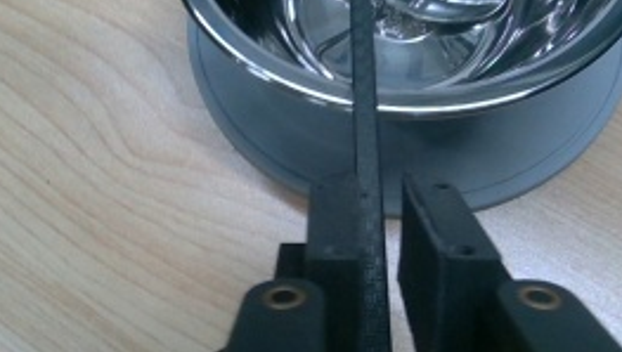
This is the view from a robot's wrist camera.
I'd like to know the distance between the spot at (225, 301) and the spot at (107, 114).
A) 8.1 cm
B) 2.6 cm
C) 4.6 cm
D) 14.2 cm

A) 8.1 cm

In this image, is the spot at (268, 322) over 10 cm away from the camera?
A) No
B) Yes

A) No

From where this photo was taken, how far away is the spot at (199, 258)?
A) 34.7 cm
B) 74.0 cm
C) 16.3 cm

C) 16.3 cm

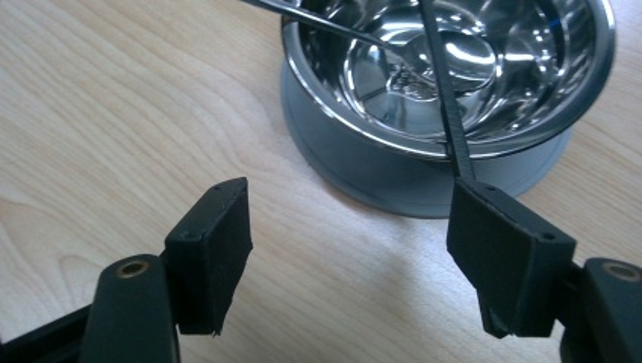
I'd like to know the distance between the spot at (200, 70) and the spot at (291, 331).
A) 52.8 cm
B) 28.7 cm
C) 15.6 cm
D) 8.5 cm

C) 15.6 cm

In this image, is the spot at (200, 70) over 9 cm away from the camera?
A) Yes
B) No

A) Yes

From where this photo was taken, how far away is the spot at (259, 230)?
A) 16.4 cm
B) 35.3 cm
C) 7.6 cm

A) 16.4 cm

